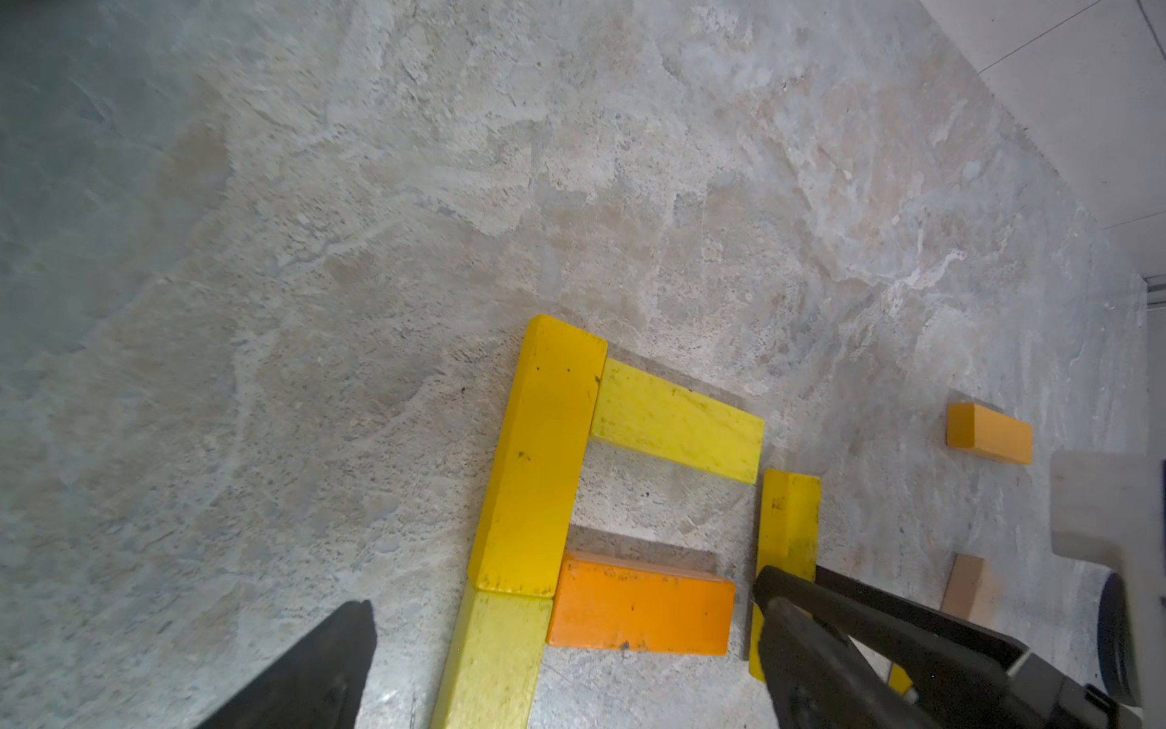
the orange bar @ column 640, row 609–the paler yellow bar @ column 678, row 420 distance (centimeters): 7
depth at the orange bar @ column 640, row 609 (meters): 0.15
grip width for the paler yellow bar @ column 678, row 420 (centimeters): 3
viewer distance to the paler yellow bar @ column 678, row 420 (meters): 0.16
